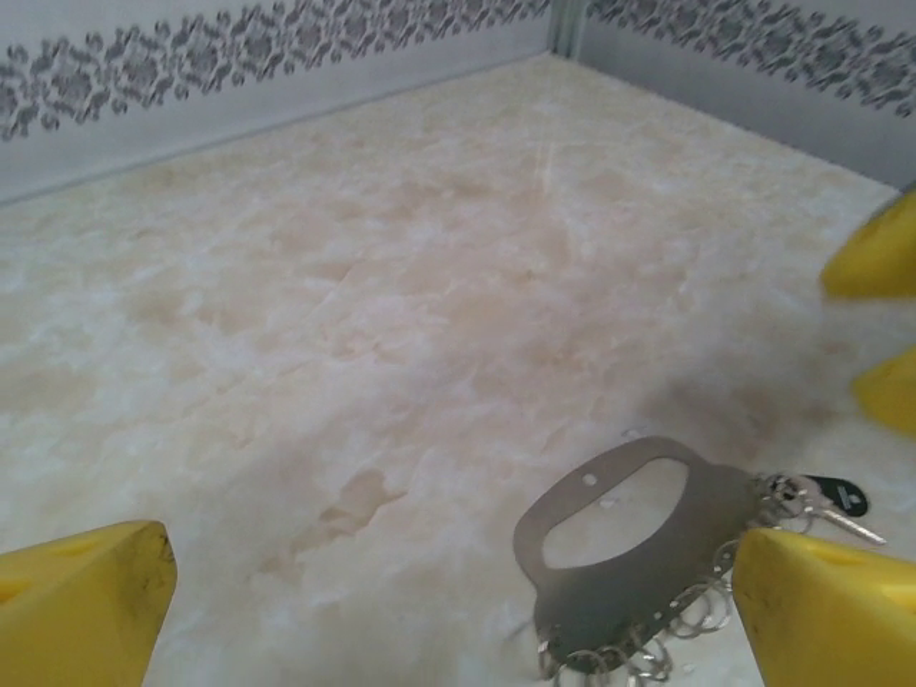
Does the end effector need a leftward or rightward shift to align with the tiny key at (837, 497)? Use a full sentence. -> From the hand's current position, the tiny key at (837, 497) is to the right.
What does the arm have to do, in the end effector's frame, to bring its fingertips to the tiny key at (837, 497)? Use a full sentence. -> Move 8.1 inches to the right, 5.1 inches down and 6.5 inches forward.
